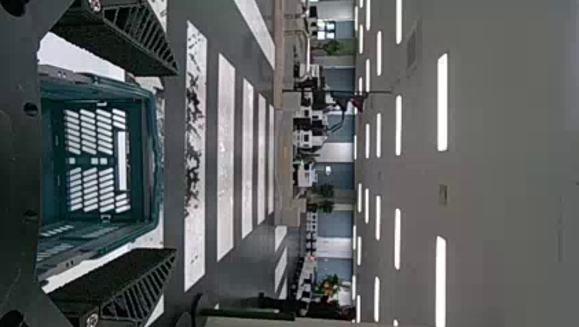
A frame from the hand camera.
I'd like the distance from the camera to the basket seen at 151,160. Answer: Roughly 1.4 ft.
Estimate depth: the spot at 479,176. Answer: That's 9.9 ft.
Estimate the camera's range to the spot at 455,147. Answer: 11.7 ft from the camera.
